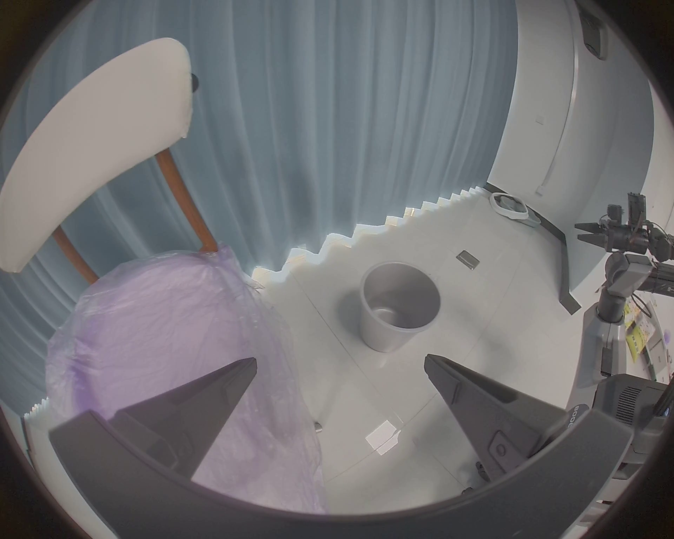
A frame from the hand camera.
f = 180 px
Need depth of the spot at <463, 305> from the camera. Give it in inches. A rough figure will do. 27 in
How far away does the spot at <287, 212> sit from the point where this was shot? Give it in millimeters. 704 mm
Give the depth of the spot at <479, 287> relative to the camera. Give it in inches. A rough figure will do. 30 in
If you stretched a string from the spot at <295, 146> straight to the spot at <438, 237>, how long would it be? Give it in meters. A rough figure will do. 0.91 m
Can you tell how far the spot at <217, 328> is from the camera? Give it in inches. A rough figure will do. 7 in
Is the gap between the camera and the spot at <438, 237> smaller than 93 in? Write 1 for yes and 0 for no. 1
